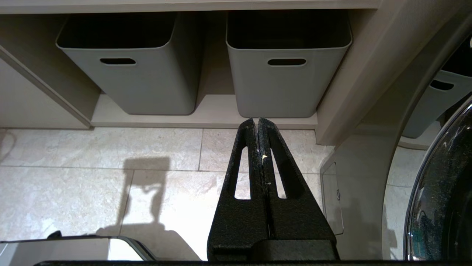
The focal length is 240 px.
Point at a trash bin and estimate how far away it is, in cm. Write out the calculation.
Position in the image: (276, 68)
Endpoints: (230, 63), (338, 63)
Size in pixels = 338 − 230 = 108 px
Physical size ≈ 22.5 cm
Distance = focal length × physical size ÷ size in pixels = 240 × 22.5 ÷ 108 = 50.0 cm
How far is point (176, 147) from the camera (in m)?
0.741
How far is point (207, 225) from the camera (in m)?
0.638
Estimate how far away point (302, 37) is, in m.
0.754
